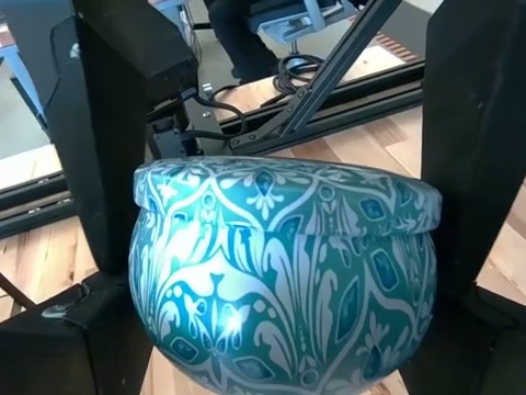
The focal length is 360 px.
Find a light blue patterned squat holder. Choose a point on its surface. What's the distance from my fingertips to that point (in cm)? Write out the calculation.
Where the fingertips would meet: at (270, 262), depth ≈ 11.0 cm
Light blue patterned squat holder: at (283, 259), depth ≈ 5.9 cm
Ahead = object depth - fingertip depth = 5.9 - 11.0 = -5.1 cm
Right of the fingertips ≈ -0.3 cm
Down from the fingertips ≈ -0.9 cm
Total distance = √(ahead² + right² + down²) = √((-5.1)² + (-0.3)² + (-0.9)²) = 5.2 cm
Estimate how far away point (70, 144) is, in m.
0.08
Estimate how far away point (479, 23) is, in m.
0.06
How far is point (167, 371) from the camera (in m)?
0.30
